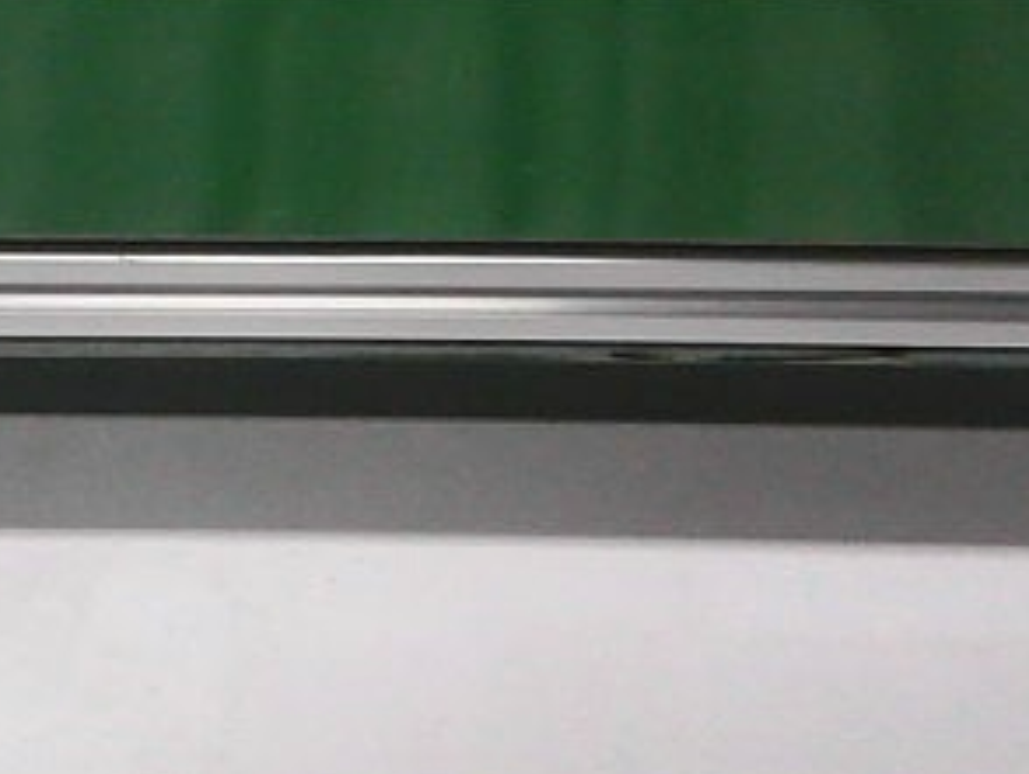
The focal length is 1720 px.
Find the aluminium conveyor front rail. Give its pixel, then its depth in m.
(260, 299), 0.366 m
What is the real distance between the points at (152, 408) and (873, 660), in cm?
17.9
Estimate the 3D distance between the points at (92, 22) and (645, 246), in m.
0.19
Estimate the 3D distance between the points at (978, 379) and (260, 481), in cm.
18.0
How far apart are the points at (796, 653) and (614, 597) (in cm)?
3.8
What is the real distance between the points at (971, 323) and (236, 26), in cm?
21.2
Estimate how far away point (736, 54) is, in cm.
43.9
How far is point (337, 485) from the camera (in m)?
0.39
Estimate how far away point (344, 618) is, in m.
0.35
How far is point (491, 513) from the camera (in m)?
0.38
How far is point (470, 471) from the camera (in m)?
0.40
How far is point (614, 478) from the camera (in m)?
0.39
